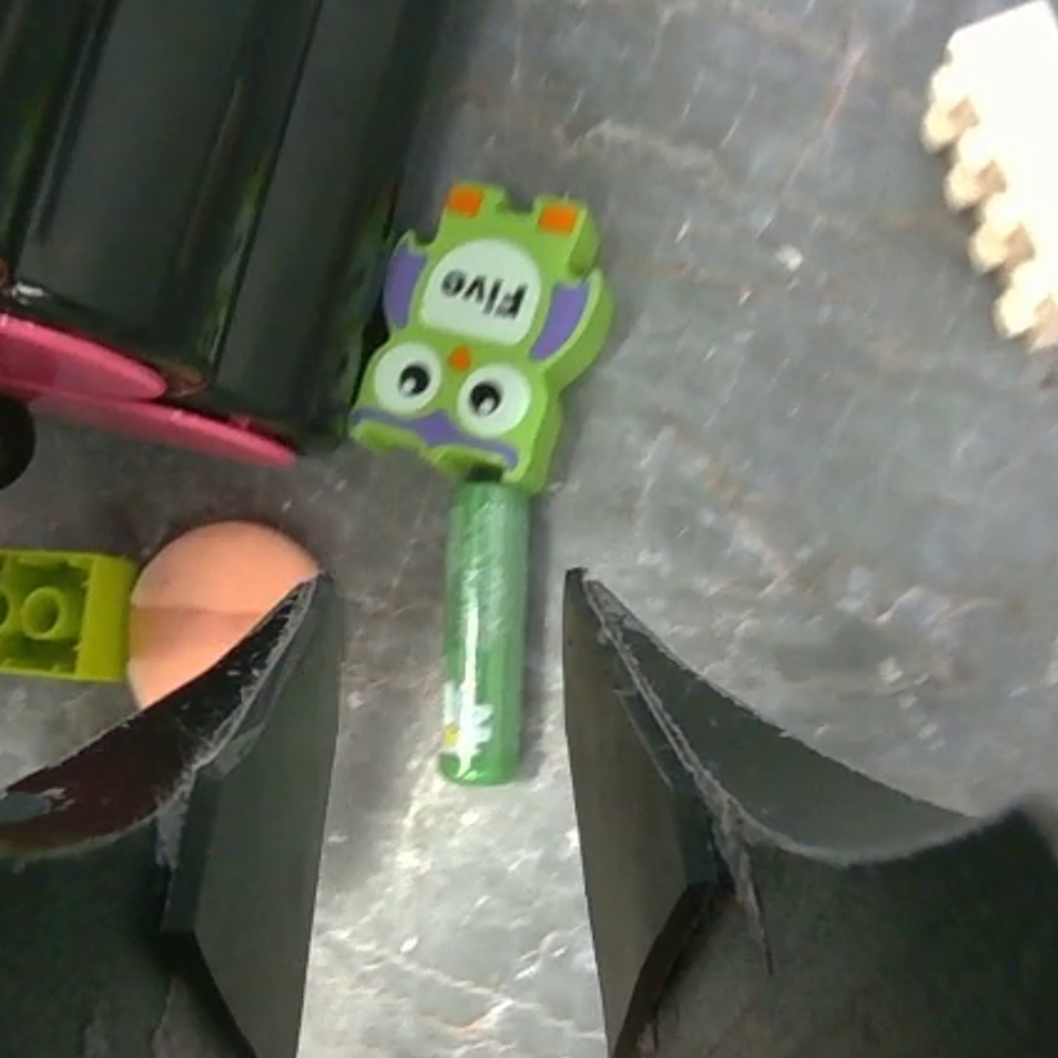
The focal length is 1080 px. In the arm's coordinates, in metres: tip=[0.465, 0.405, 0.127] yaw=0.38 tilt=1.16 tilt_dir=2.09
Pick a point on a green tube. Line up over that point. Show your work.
Green tube: at (491, 509)
Where the gripper would land: (595, 668)
Error right in the picture ~ -0.019 m
Error up in the picture ~ 0.036 m
Picture right, in the arm's axes = (cos(yaw), sin(yaw)) = (cos(0.38), sin(0.38)) = (0.929, 0.371)
Picture up, in the arm's axes = (-sin(yaw), cos(yaw)) = (-0.371, 0.929)
Move = error right * picture right + error up * picture up = -0.019 * (0.929, 0.371) + 0.036 * (-0.371, 0.929) = (-0.031, 0.026) m
New position = tip + move = (0.465, 0.405) + (-0.031, 0.026) = (0.434, 0.431) m
Distance to move = sqrt((-0.031)**2 + 0.026**2) = 0.040 m
Already lined up (within 0.02 m)? 0.040 >= 0.02, so no
